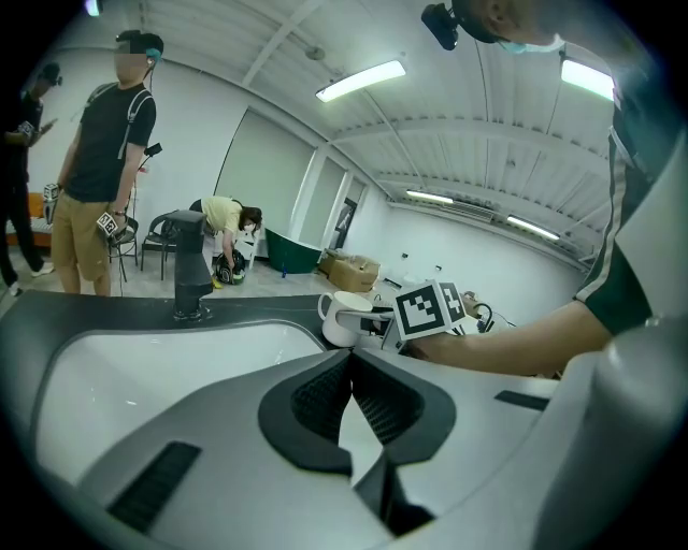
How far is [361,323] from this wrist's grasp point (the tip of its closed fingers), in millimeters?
153

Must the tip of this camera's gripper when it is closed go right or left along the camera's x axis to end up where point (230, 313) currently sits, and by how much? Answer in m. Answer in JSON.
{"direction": "left", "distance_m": 0.247}

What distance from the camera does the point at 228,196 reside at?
216.5cm

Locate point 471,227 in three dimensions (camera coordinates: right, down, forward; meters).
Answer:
(3.490, -1.235, 3.810)

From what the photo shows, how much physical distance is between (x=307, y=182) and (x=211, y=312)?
338.9 centimetres

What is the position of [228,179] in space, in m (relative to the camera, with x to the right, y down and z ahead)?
(-1.890, -1.466, 2.060)

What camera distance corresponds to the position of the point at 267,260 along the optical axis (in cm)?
304.0

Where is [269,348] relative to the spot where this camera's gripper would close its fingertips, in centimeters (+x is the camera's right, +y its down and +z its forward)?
(-16.1, 10.1, 17.7)

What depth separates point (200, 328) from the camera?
21.5 centimetres

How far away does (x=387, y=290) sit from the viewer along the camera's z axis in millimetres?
4155

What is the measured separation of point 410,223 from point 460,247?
1.71 meters

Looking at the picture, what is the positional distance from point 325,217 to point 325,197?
0.49m

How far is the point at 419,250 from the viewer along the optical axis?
475.0cm

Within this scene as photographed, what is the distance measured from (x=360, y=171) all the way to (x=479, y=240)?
374.2 cm

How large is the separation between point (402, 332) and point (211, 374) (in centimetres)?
29.9

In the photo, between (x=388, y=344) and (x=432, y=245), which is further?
(x=432, y=245)

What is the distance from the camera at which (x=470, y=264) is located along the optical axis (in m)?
3.84

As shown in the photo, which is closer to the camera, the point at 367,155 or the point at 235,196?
the point at 235,196

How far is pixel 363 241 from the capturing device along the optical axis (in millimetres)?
5007

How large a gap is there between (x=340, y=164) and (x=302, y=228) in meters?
1.75

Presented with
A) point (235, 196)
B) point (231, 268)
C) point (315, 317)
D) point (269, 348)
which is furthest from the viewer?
point (235, 196)

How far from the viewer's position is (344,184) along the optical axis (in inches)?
146.77

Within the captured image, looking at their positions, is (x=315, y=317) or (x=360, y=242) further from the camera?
(x=360, y=242)

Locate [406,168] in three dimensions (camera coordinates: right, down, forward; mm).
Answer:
(1358, -2328, 3177)

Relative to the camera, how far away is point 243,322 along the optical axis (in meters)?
0.28

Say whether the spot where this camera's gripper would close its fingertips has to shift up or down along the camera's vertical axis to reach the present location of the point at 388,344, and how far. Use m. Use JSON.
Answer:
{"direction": "down", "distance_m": 0.054}

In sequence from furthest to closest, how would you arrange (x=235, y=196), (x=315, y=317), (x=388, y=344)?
(x=235, y=196), (x=315, y=317), (x=388, y=344)
